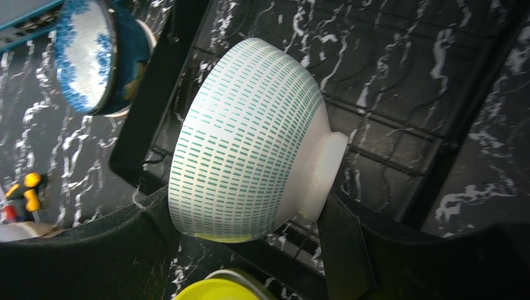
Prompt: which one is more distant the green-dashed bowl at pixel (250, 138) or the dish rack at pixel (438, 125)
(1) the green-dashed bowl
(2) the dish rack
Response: (2)

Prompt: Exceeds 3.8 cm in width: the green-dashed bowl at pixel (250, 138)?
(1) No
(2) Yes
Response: (2)

